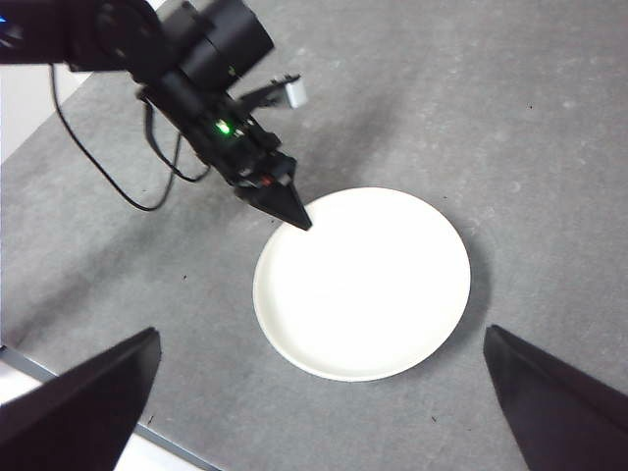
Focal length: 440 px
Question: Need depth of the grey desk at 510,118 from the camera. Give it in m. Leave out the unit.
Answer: 0.532

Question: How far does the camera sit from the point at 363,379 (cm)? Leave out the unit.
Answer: 37.4

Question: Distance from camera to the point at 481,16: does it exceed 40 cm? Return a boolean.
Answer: True

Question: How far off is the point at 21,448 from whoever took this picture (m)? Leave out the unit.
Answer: 0.073

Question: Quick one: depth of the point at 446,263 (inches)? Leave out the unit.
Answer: 16.5

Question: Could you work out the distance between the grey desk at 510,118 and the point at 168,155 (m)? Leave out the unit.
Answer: 0.470

